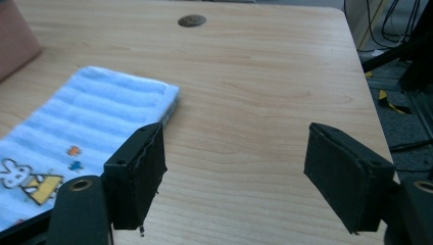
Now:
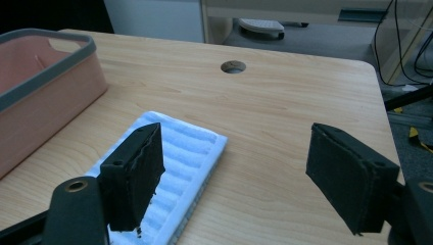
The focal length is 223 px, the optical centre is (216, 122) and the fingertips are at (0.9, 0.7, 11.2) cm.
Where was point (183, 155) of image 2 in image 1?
[126, 111]
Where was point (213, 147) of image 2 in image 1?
[162, 98]
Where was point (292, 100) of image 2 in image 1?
[258, 48]
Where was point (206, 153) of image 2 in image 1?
[153, 105]
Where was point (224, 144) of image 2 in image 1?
[175, 94]
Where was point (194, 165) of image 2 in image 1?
[138, 119]
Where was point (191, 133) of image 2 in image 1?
[136, 86]
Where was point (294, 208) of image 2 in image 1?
[259, 159]
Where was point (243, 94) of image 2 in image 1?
[202, 46]
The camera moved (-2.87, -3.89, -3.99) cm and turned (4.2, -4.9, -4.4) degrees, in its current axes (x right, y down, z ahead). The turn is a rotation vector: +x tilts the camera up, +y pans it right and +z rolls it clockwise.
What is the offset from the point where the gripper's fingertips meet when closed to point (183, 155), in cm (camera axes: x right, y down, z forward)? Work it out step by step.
Same point in image 1: (126, 111)
Lens distortion: small
Corrected for the turn = (126, 111) rotated by (-4.2, 4.9, 4.4) degrees = (148, 121)
Parallax in x = 148 - 183 = -35 px
Pixels from centre = 148 - 216 = -68 px
Depth = (focal length × move right - pixels from centre × move ahead) / parallax = (223 × (-2.87) - (-68) × (-3.99)) / (-35) = (-640.01 - 271.32) / (-35) = -911.33 / (-35) = 26.0 cm
Right of the camera = (x - centre x) × depth / focal length = (183 - 216) × 26.0 / 223 = -3.8 cm
Down from the camera = (y - centre y) × depth / focal length = (155 - 122) × 26.0 / 223 = 3.8 cm
Offset = (right, down, depth) - fingertips = (-3.8, 3.8, 26.0) - (0.9, 0.7, 11.2) = (-4.7, 3.1, 14.8) cm
Between the fingers? no
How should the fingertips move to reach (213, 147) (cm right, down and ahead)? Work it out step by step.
Same point in image 1: (162, 98)
Lens distortion: small
Corrected for the turn = (162, 98) rotated by (-4.2, 4.9, 4.4) degrees = (183, 111)
Parallax in y = 111 - 147 = -36 px
Pixels from centre = 111 - 122 = -11 px
Depth = (focal length × move down - pixels from centre × move ahead) / parallax = (223 × (-3.89) - (-11) × (-3.99)) / (-36) = (-867.47 - 43.89) / (-36) = -911.36 / (-36) = 25.3 cm
Right of the camera ≈ -0.2 cm
Down from the camera ≈ 2.9 cm
Offset = (right, down, depth) - fingertips = (-0.2, 2.9, 25.3) - (0.9, 0.7, 11.2) = (-1.1, 2.2, 14.1) cm
Between the fingers? no
